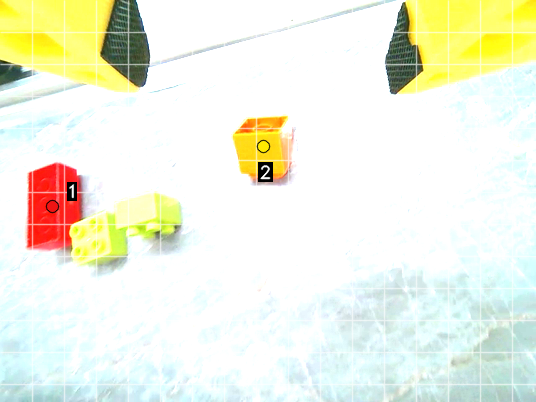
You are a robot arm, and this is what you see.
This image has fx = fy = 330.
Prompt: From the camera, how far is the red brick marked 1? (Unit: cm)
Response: 25.2 centimeters

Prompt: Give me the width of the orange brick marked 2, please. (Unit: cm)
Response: 3.9 centimeters

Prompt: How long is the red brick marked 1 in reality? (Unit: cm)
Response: 6.7 centimeters

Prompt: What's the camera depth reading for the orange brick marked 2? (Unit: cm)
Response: 20.4 centimeters

